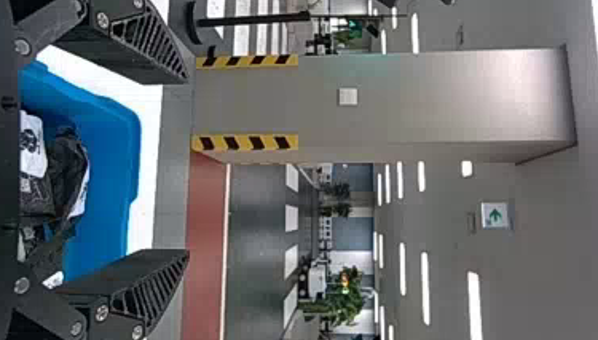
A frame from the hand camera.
Depth order question: does the surface at (496, 256) come after the surface at (440, 262) going away from the camera? (Y/N) N
camera to the surface at (391, 177) distance pls
(Unit: cm) 943 centimeters
How far from the surface at (586, 179) is the surface at (440, 262) (cm)? 368 centimeters
Would the surface at (439, 187) be more than 390 centimeters from the camera in this shot? (Y/N) Y
Depth estimate for the surface at (520, 185), please. (Unit: cm) 298 centimeters
How far does the surface at (439, 187) sit from the surface at (496, 256) (cm)? 210 centimeters
Tell me how far into the scene the surface at (483, 58) sits, measured from the camera. (Unit: cm) 241 centimeters
